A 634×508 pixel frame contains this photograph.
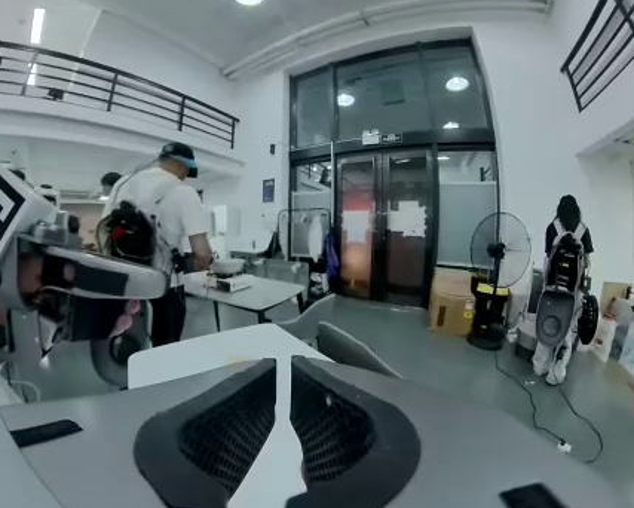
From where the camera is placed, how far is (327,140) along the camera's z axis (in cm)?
370.6

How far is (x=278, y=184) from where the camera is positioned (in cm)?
383.6

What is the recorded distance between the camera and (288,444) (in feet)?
1.225

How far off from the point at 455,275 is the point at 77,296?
344.2 centimetres

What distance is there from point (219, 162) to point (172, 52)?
224.0 centimetres

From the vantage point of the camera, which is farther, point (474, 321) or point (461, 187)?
point (461, 187)

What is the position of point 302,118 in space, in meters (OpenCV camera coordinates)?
(-0.220, -2.568, 3.854)

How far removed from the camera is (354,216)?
3.686 metres

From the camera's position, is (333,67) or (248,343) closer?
(248,343)

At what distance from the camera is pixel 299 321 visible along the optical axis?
120.7cm

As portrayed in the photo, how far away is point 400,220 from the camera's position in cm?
340.0

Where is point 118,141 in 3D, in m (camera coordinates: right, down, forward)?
(-2.491, -1.457, 2.005)

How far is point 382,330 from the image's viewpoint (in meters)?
2.629

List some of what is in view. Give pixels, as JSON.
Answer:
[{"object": "floor fan", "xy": [508, 244]}]

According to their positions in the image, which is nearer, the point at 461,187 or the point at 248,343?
the point at 248,343

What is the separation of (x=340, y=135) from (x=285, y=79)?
63.83 inches

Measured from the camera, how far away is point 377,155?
340.2cm

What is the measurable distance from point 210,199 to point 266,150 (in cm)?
173.2
